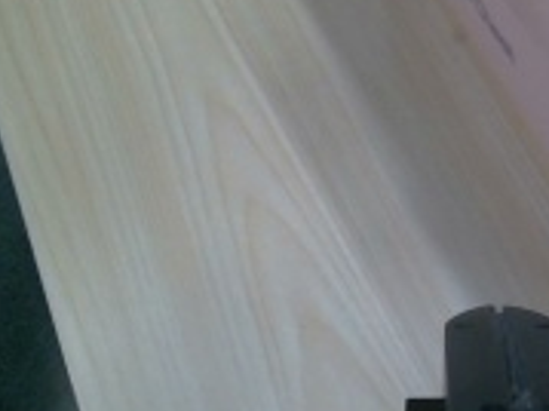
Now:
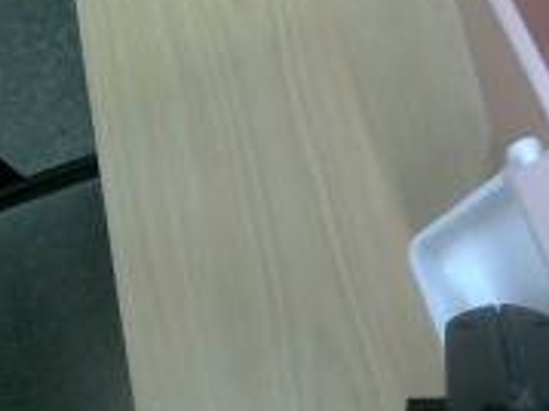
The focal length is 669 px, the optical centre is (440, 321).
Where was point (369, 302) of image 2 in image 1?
[256, 56]
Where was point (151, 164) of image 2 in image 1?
out of view
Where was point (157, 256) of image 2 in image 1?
[30, 69]
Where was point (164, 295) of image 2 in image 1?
[40, 103]
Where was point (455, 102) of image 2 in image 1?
out of view
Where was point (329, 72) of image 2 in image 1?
out of view
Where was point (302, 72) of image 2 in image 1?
out of view
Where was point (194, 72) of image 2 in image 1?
out of view
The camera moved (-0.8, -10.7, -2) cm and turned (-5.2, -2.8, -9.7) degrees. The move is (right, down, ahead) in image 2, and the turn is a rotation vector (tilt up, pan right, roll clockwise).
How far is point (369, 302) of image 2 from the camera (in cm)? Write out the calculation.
Same point in image 1: (256, 56)
Lens distortion: small
Without the rotation = (256, 56) rotated by (5.2, 2.8, 9.7) degrees = (337, -39)
Disparity in y = -39 − 302 = -341 px
Pixels from centre = -39 − 321 = -360 px
Depth = (focal length × move down − pixels from centre × move ahead) ÷ disparity = (669 × (-10.7) − (-360) × (-2)) ÷ (-341) = (-7158.3 − 720) ÷ (-341) = -7878.3 ÷ (-341) = 23.1 cm
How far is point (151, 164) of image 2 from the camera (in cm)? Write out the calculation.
Same point in image 1: out of view, so can't triangulate
Estimated depth ≈ 25.8 cm
